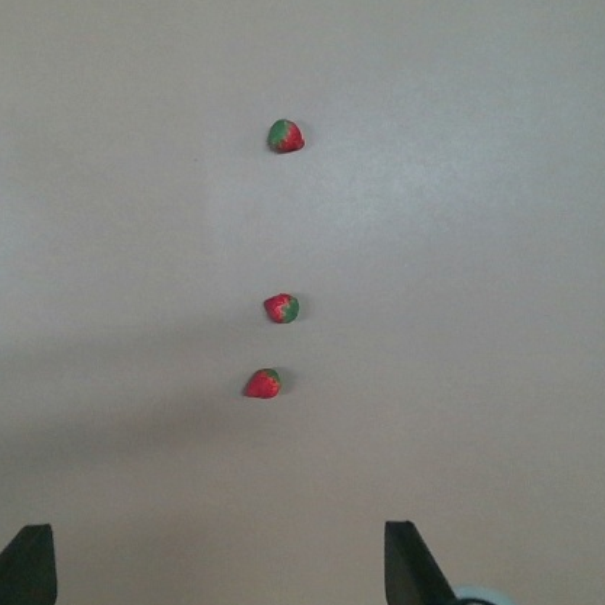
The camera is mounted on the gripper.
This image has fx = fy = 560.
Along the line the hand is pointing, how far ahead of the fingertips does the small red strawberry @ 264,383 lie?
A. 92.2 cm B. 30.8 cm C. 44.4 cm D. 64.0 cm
C
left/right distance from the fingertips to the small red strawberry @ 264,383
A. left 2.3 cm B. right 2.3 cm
B
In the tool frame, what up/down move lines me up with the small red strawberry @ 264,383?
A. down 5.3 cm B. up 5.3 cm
A
